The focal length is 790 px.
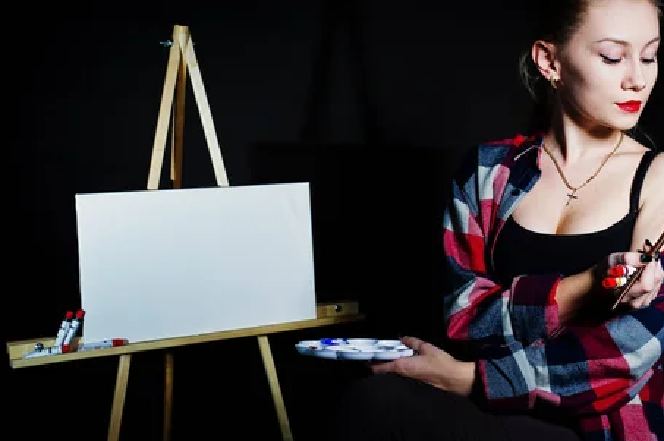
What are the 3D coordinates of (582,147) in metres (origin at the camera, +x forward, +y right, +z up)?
(1.42, 0.46, 0.13)

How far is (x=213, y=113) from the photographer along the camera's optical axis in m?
2.03

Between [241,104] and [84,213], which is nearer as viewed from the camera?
[84,213]

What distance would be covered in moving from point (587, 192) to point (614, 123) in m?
0.13

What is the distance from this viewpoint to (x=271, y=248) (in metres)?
1.74

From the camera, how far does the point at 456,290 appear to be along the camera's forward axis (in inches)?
55.5

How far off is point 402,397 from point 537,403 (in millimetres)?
211

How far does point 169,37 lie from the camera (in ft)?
6.43

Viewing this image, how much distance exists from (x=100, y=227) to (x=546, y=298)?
0.88m

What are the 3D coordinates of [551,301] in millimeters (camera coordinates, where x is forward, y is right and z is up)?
(1265, 356, -130)

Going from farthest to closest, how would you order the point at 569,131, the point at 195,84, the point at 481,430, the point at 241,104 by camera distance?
the point at 241,104 → the point at 195,84 → the point at 569,131 → the point at 481,430

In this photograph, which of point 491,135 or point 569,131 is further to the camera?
point 491,135

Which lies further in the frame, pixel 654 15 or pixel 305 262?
pixel 305 262

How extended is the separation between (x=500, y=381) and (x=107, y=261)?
0.83 metres

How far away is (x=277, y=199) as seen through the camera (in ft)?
5.71

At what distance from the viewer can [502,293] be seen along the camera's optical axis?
1.35 meters

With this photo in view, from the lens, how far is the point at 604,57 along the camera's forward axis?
51.4 inches

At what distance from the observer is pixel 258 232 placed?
1.73 metres

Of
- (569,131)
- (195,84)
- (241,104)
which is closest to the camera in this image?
(569,131)

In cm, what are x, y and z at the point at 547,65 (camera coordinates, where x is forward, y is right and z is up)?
(142, 39, 28)

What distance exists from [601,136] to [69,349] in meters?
1.08

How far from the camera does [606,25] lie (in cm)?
130

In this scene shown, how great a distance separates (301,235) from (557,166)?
60 centimetres
